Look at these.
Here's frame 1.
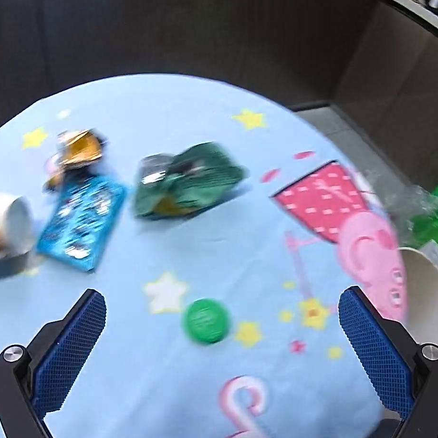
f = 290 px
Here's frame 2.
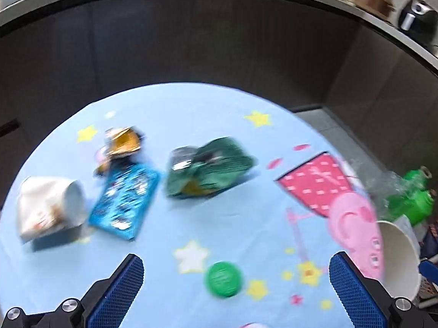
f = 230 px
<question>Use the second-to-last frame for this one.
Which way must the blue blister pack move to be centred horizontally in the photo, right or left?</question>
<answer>right</answer>
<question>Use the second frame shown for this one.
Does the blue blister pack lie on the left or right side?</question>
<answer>left</answer>
